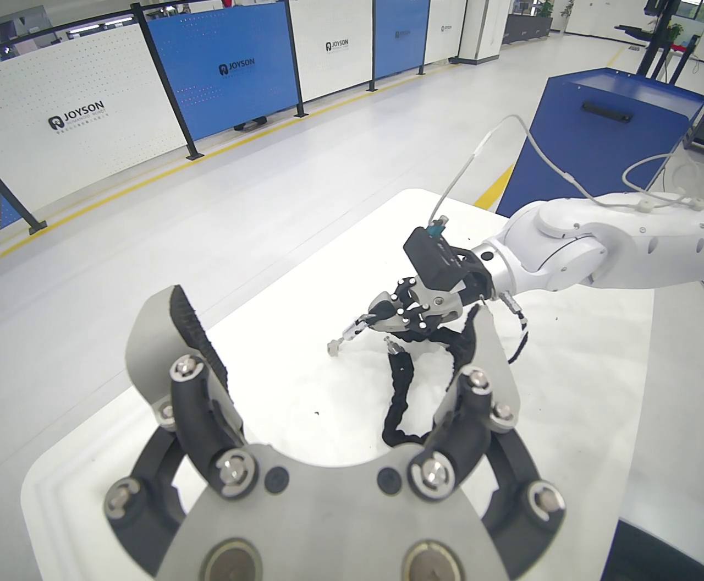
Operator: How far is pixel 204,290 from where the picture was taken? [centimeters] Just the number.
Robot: 137.2
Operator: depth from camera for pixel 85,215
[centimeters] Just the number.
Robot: 197.3
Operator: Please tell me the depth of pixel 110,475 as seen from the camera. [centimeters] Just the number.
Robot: 28.7
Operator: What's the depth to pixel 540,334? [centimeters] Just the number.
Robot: 41.9
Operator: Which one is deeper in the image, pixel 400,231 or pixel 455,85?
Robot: pixel 455,85
